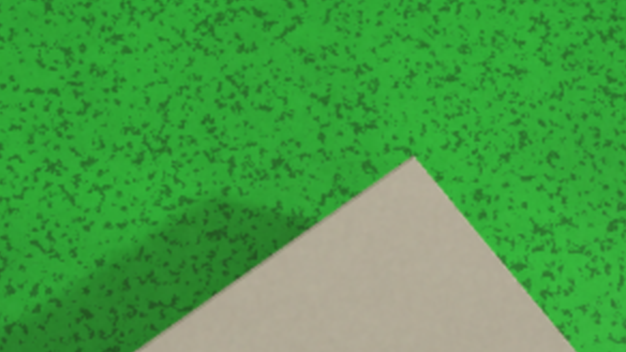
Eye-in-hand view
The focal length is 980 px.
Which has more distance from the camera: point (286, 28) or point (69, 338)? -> point (286, 28)
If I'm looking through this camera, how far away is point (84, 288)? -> 26.8 centimetres
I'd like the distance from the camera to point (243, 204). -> 28.3 centimetres
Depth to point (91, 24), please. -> 29.7 centimetres
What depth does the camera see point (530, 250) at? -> 29.0 centimetres
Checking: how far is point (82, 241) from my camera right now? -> 27.3 centimetres
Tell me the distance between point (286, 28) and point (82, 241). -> 9.1 centimetres
